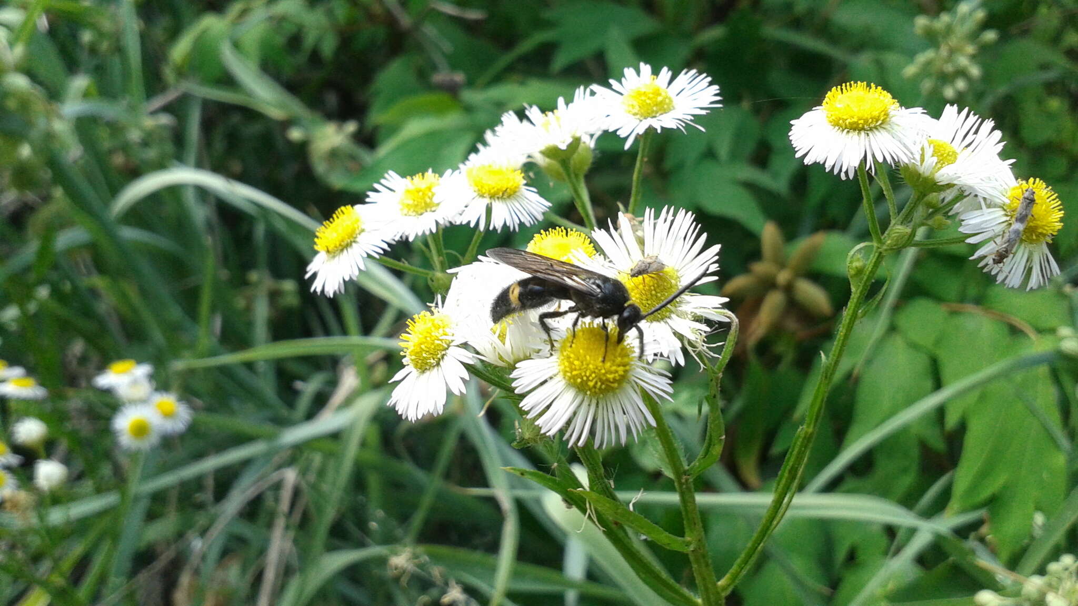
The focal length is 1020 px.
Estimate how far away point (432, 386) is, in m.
0.113
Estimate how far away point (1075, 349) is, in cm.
14.4
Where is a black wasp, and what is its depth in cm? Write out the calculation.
Position in the image: (575, 291)
Endpoints: (486, 254), (671, 302)
Size in pixels = √((671 − 486)² + (302 − 254)²) = 191 px
Actual size ≈ 2.0 cm
Depth = focal length × actual size ÷ size in pixels = 1020 × 2.0 ÷ 191 = 10.7 cm
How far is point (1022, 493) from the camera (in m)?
0.147
